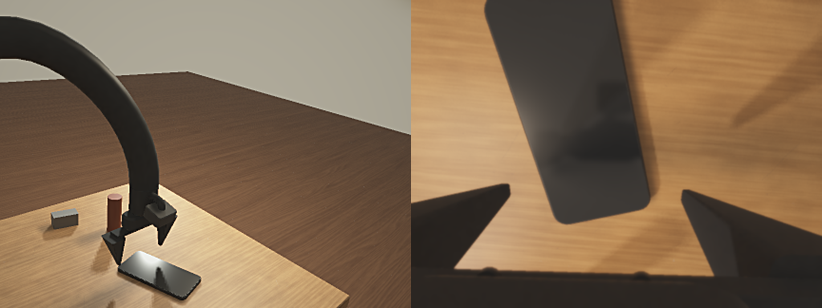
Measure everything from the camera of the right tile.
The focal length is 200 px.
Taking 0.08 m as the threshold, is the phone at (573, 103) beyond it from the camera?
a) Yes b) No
a) Yes
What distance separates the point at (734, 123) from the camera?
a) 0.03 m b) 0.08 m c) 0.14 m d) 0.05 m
c) 0.14 m
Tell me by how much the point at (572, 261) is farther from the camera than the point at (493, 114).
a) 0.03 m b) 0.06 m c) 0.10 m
a) 0.03 m
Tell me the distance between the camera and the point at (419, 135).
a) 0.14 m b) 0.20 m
a) 0.14 m
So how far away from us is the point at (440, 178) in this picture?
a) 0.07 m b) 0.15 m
b) 0.15 m
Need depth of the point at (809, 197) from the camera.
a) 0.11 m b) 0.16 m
b) 0.16 m
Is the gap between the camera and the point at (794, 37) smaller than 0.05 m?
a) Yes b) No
b) No
